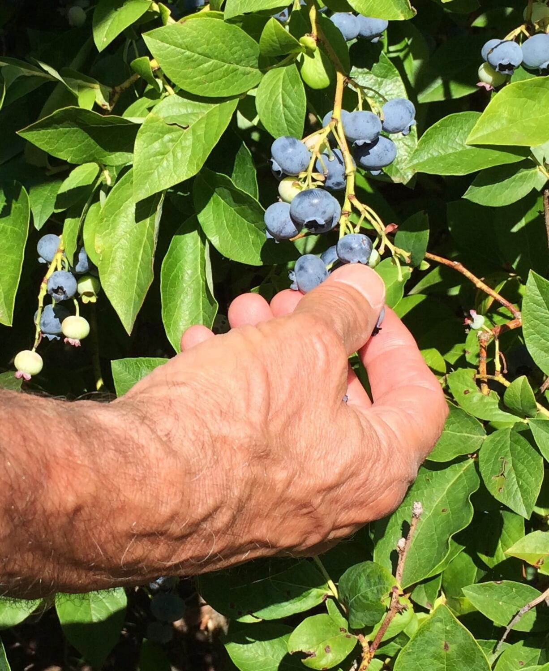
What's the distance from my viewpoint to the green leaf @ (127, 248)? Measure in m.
Close to 0.473 m.
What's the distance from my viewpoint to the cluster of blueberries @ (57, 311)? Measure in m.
Close to 0.522 m.
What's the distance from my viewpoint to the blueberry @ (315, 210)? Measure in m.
Close to 0.408 m.
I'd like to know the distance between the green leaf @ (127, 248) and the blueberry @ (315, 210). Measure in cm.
The distance is about 10.0 cm.
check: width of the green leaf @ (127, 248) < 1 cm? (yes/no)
no
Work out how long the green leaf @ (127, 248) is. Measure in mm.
67 mm, roughly.
